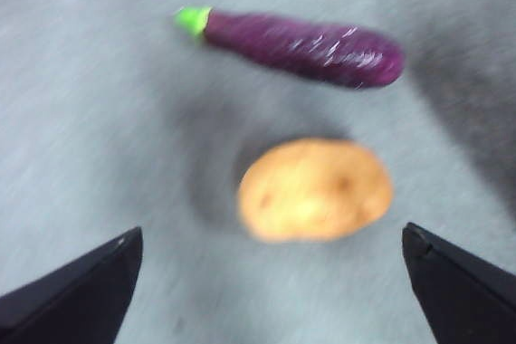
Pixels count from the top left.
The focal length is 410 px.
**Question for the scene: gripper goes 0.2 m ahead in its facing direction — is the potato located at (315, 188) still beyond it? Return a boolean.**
false

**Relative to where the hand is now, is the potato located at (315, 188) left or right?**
right

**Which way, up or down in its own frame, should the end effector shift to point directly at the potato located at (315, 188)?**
down

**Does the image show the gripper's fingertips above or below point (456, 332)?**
above

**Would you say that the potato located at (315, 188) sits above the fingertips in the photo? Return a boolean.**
true

